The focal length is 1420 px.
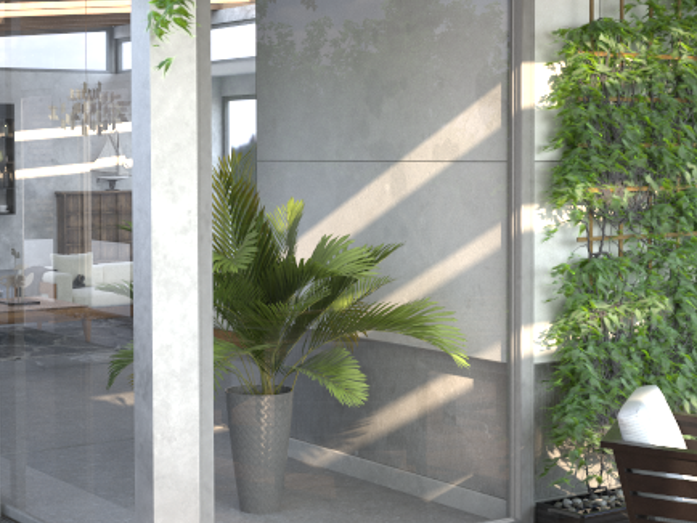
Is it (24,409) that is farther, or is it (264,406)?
(24,409)

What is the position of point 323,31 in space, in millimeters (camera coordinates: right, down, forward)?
(-104, -958, 5902)

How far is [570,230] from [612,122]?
54 centimetres

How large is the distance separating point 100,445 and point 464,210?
191cm

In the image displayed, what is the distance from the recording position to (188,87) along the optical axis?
5459 mm

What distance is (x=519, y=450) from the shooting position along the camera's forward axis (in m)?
6.68

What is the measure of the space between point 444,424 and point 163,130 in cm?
196

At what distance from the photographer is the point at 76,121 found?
607cm

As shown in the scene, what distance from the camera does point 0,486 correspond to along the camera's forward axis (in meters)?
6.90

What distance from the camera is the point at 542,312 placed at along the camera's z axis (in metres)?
6.73

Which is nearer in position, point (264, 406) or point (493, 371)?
point (264, 406)

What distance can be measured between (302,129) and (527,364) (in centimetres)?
164

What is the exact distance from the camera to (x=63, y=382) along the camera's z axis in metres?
6.28

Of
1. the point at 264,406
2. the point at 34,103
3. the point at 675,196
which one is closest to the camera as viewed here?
the point at 264,406

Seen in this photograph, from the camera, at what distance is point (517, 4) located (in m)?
6.53

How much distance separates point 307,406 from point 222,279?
0.69m

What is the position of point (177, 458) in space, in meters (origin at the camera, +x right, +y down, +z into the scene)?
(-0.67, 0.76, 5.53)

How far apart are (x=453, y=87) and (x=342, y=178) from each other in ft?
2.40

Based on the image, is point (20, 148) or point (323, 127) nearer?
point (323, 127)

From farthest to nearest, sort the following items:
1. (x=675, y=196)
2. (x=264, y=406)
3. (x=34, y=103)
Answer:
(x=675, y=196)
(x=34, y=103)
(x=264, y=406)

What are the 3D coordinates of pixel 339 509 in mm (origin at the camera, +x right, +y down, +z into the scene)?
(-42, 1052, 6105)

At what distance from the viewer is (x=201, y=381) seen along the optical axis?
5.60 m

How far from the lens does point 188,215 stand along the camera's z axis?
5.49 meters
